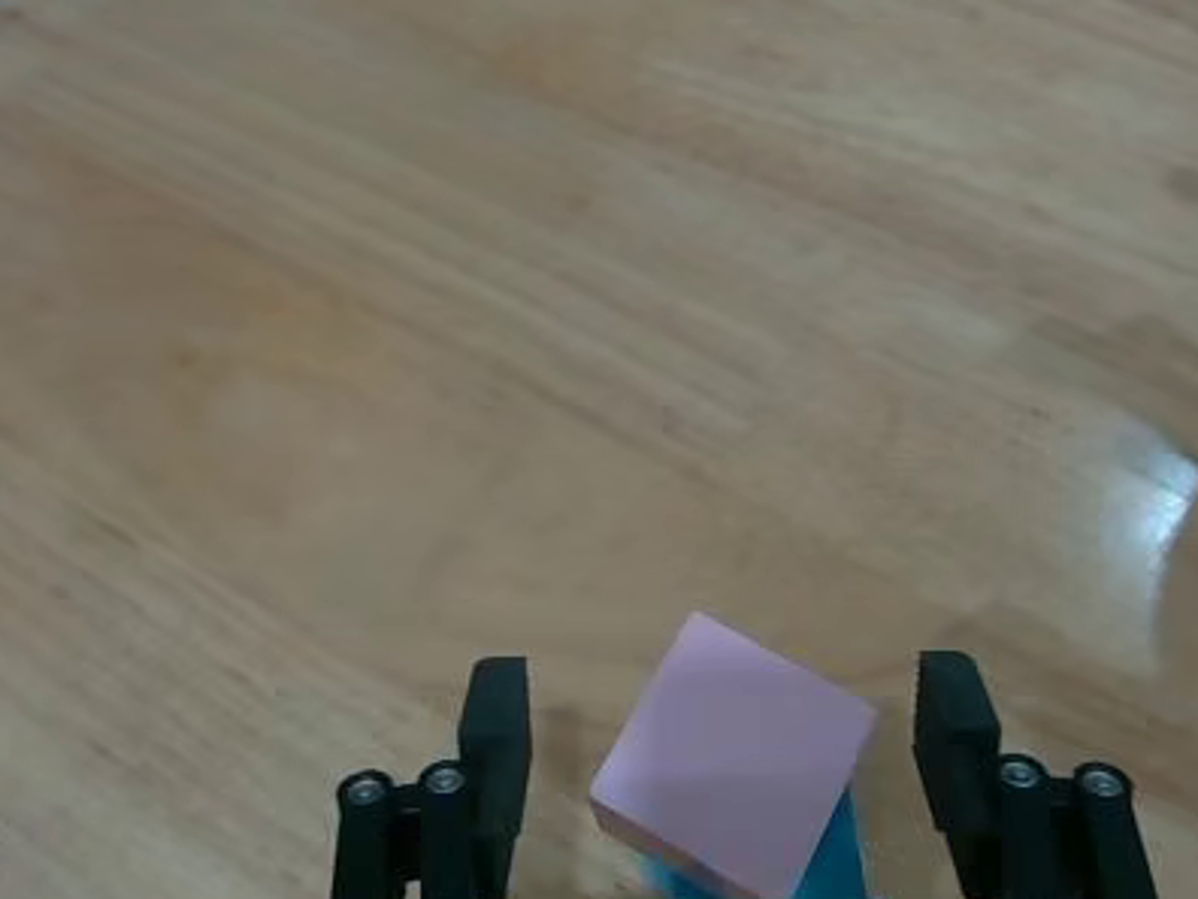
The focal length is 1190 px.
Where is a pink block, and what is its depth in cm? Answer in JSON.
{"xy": [727, 773], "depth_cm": 15.7}
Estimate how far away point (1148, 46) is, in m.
0.34
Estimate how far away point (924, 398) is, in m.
0.29
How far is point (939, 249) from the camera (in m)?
0.31
